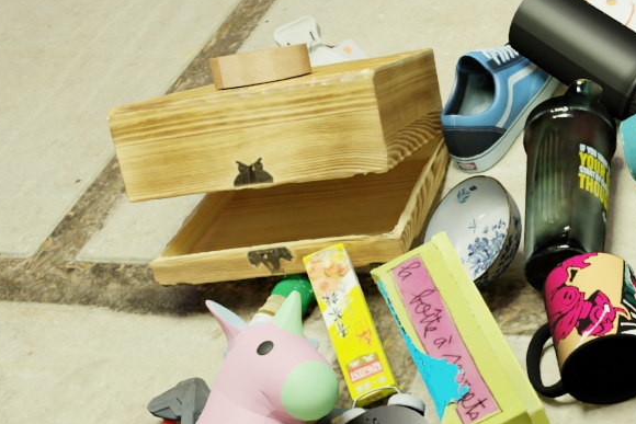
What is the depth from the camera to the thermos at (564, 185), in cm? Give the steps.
Edge pixels: (542, 102), (542, 291)
Real span across the line of sight ≈ 18.2 cm
Span in the image = 291 − 102 = 189 px
Focal length ≈ 1010 px
Distance = focal length × real span ÷ span in the image = 1010 × 18.2 ÷ 189 = 97.3 cm
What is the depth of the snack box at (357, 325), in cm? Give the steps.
Edge pixels: (322, 249), (377, 401)
Real span across the line of sight ≈ 14.7 cm
Span in the image = √((377 − 322)² + (401 − 249)²) = 162 px
Distance = focal length × real span ÷ span in the image = 1010 × 14.7 ÷ 162 = 91.6 cm
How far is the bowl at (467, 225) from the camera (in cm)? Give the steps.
Edge pixels: (442, 198), (514, 258)
Real span across the line of sight ≈ 8.8 cm
Span in the image = √((514 − 442)² + (258 − 198)²) = 94 px
Distance = focal length × real span ÷ span in the image = 1010 × 8.8 ÷ 94 = 94.6 cm
